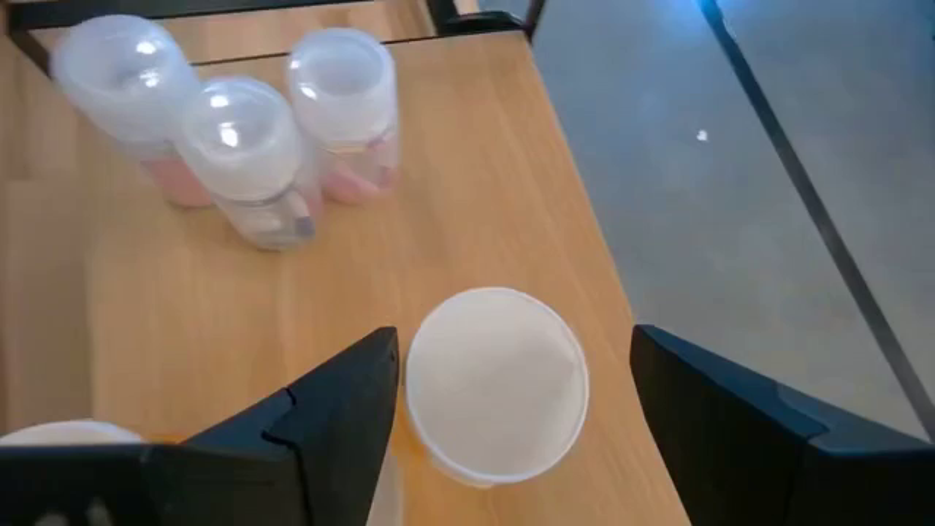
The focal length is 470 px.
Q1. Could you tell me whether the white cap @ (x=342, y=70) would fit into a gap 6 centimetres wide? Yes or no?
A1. yes

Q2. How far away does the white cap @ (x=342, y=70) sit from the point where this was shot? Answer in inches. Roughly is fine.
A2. around 6 inches

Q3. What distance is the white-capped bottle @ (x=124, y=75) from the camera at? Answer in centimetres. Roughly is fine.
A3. around 13 centimetres

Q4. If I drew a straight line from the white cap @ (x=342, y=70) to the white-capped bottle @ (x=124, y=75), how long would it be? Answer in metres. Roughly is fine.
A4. around 0.06 metres

